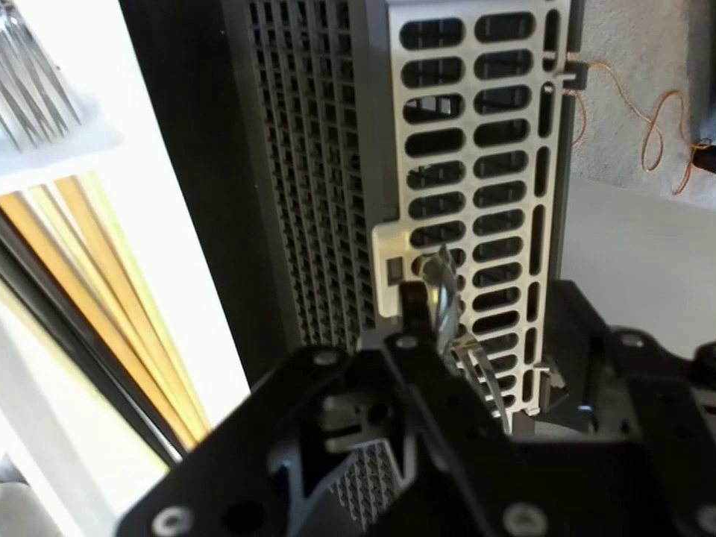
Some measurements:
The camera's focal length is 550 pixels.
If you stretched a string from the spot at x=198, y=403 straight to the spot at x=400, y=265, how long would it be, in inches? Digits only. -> 7.1
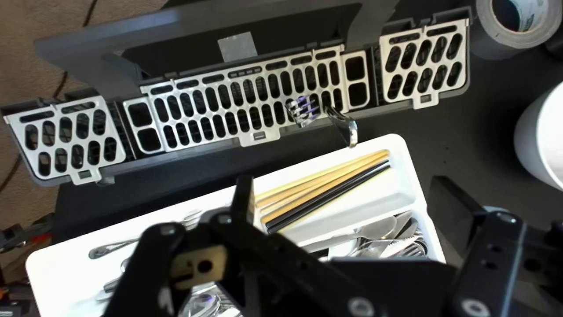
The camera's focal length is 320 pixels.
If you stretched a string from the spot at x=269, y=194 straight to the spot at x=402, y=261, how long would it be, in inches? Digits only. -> 14.1
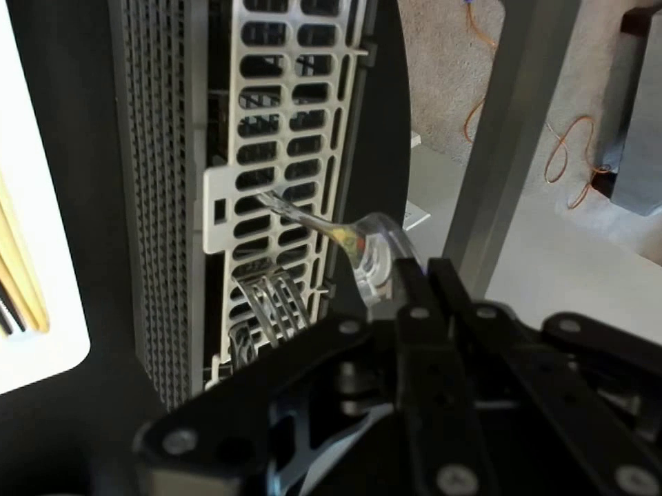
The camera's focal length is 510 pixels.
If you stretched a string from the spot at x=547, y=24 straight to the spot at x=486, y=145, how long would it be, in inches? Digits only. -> 1.7
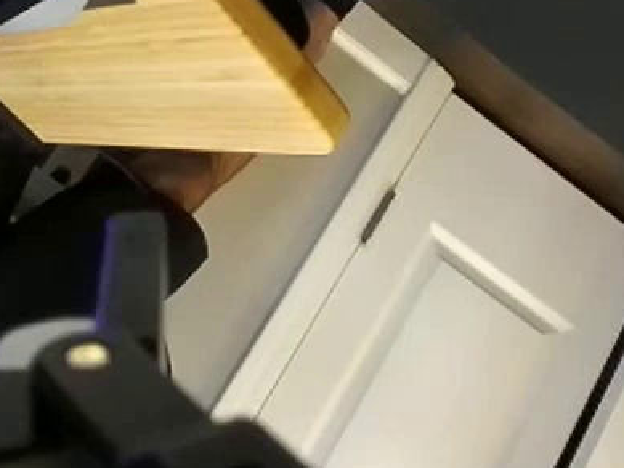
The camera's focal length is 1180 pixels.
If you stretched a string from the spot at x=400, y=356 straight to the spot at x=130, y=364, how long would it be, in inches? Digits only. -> 68.5
